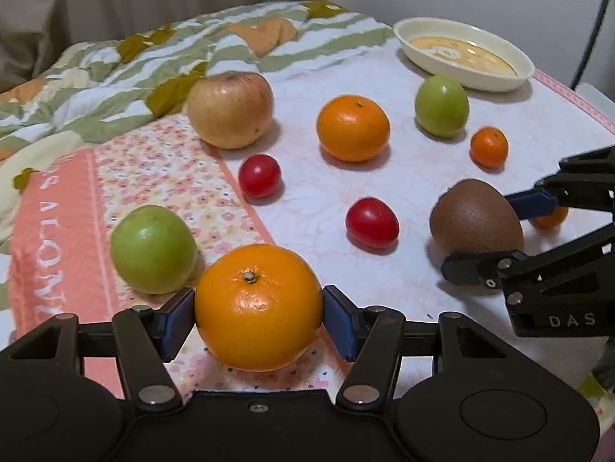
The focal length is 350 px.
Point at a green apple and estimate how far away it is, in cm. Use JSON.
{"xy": [153, 248], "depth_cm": 18.3}
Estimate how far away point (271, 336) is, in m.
0.124
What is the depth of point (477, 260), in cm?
15.0
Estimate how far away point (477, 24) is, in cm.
75.2
